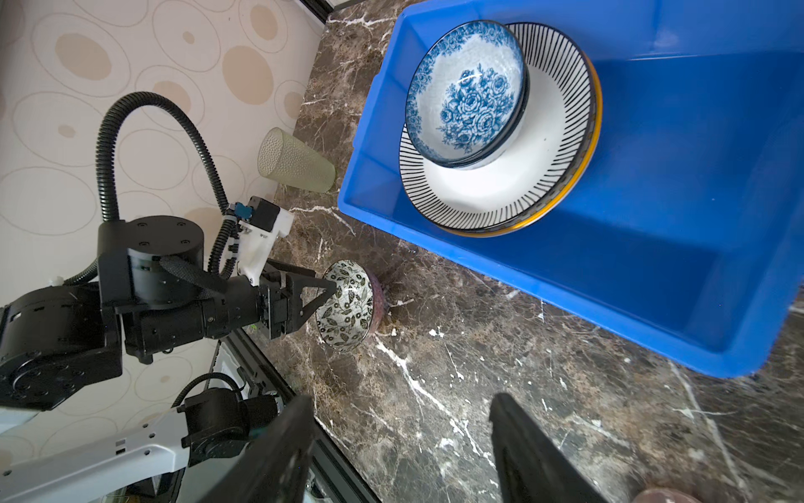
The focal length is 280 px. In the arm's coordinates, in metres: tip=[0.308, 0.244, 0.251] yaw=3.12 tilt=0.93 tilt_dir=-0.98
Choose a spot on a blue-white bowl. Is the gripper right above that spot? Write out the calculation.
Blue-white bowl: pixel (467, 93)
Going straight down, the gripper lands at: (546, 352)
Error right in the picture ≈ -0.032 m
Error up in the picture ≈ 0.249 m
Picture right, in the arm's axes = (cos(yaw), sin(yaw)) = (cos(3.12), sin(3.12)) = (-1.000, 0.022)
Picture up, in the arm's axes = (-sin(yaw), cos(yaw)) = (-0.022, -1.000)
Move = error right × picture right + error up × picture up = -0.032 × (-1.000, 0.022) + 0.249 × (-0.022, -1.000) = (0.027, -0.250) m
New position = tip + move = (0.308, 0.244) + (0.027, -0.250) = (0.335, -0.006) m
Distance to move = √(0.027² + (-0.250)²) = 0.251 m
Lined up (within 0.02 m)? 0.251 ≥ 0.02, so no
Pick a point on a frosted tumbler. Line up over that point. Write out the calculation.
Frosted tumbler: pixel (289, 163)
Going straight down, the gripper lands at: (546, 352)
Error right in the picture ≈ -0.327 m
Error up in the picture ≈ 0.262 m
Picture right, in the arm's axes = (cos(yaw), sin(yaw)) = (cos(3.12), sin(3.12)) = (-1.000, 0.022)
Picture up, in the arm's axes = (-sin(yaw), cos(yaw)) = (-0.022, -1.000)
Move = error right × picture right + error up × picture up = -0.327 × (-1.000, 0.022) + 0.262 × (-0.022, -1.000) = (0.321, -0.269) m
New position = tip + move = (0.308, 0.244) + (0.321, -0.269) = (0.629, -0.025) m
Distance to move = √(0.321² + (-0.269)²) = 0.419 m
Already lined up (within 0.02 m)? 0.419 ≥ 0.02, so no
